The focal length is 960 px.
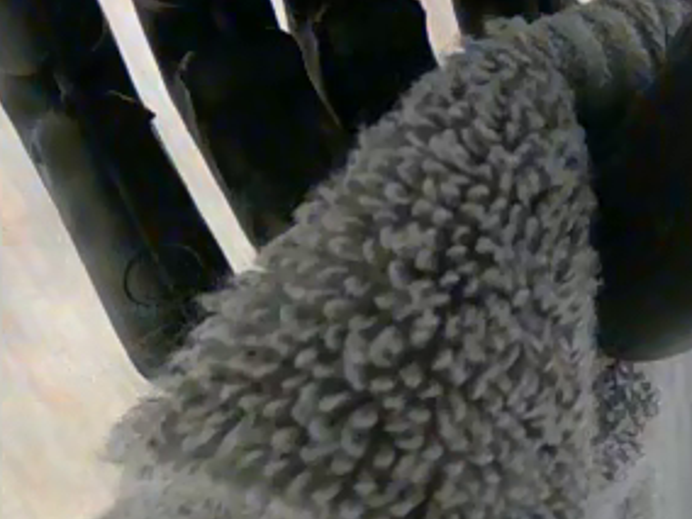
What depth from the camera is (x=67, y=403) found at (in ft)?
1.920

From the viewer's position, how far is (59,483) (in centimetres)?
58.0

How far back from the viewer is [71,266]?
594 mm

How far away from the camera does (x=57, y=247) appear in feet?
1.951
